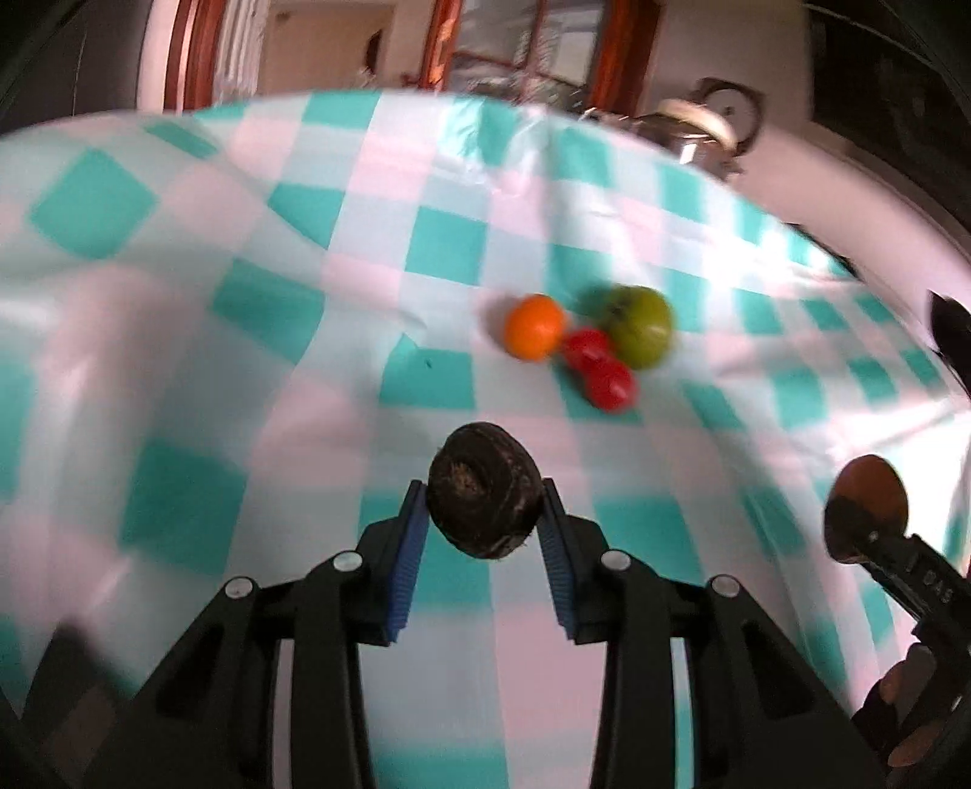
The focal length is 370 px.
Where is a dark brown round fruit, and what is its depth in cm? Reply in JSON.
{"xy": [483, 480], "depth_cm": 10.4}
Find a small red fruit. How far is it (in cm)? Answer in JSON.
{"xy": [588, 346], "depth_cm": 24.1}
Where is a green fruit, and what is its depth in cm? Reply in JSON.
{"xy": [638, 321], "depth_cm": 24.0}
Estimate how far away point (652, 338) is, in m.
0.241
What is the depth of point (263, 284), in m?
0.153
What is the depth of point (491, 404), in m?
0.221
